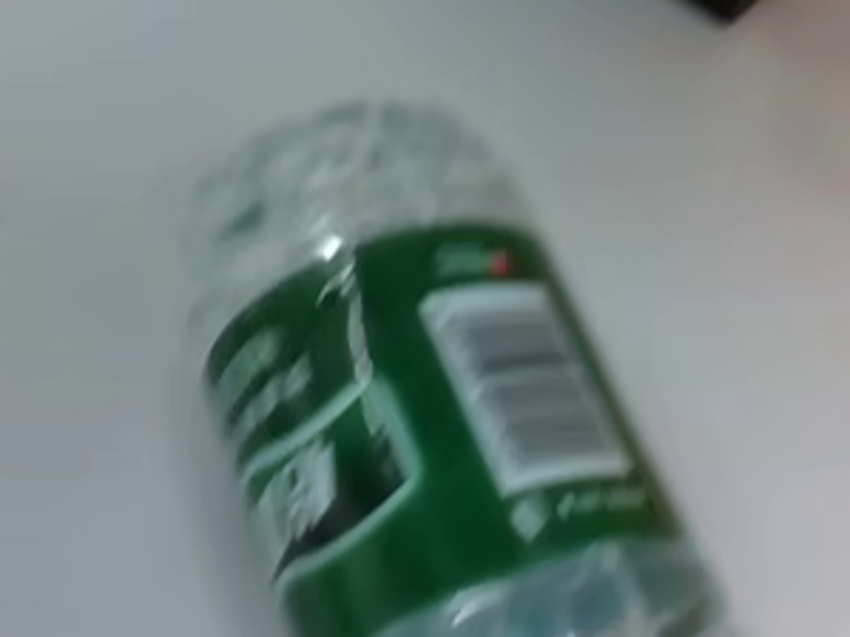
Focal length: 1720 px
Side to side, the width of the green label is about 2.1 inches.
The picture puts the green label at a depth of 9.2 inches.
